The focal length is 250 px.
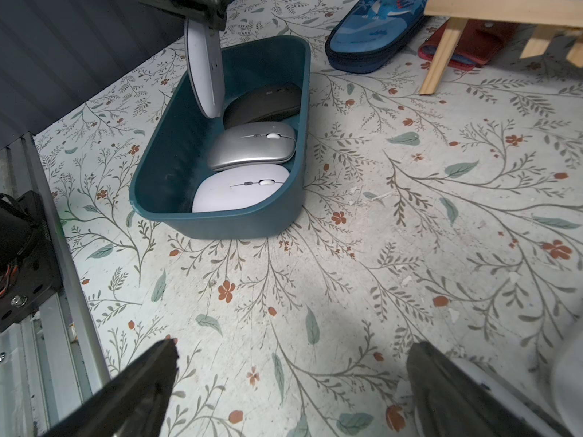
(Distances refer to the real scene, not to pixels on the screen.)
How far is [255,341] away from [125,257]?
177 millimetres

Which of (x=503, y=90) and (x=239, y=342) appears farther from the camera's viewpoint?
(x=503, y=90)

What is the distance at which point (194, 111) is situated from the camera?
0.315 metres

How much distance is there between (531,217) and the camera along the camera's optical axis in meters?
0.194

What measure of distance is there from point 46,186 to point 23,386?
0.901 ft

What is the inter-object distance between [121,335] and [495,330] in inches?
11.89

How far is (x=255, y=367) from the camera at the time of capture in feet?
0.622

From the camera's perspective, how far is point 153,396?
7.9 cm

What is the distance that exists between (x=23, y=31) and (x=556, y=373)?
768 mm

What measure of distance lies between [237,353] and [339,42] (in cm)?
36.2

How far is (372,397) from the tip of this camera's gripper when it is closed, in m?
0.106

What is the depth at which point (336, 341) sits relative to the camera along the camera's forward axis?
0.185 meters

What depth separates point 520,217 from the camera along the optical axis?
196mm

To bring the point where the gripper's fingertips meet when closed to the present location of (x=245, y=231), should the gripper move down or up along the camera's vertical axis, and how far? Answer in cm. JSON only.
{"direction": "up", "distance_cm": 3.8}

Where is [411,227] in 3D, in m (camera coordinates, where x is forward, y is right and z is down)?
(0.214, 0.105, 0.007)

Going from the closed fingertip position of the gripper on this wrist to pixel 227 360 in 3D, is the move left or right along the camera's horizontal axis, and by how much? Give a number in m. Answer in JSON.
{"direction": "left", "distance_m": 0.052}

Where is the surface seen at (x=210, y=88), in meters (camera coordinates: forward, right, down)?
(0.267, -0.088, -0.133)

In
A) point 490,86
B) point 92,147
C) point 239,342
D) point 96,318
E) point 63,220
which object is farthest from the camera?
point 92,147

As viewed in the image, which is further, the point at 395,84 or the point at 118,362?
the point at 395,84

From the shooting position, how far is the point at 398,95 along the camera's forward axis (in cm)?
29.5

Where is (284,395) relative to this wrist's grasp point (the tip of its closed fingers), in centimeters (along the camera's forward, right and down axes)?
(8.1, -0.7, 6.8)

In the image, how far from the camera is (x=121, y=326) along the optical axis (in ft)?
0.767

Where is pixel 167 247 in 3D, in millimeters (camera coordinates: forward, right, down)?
(266, -133, 28)

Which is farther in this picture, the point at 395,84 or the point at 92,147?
the point at 92,147

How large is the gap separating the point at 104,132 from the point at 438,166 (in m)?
0.499

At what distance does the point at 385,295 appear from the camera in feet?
0.631

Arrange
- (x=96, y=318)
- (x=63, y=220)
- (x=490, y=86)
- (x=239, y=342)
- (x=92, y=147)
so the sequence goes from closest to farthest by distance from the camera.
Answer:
1. (x=239, y=342)
2. (x=96, y=318)
3. (x=490, y=86)
4. (x=63, y=220)
5. (x=92, y=147)
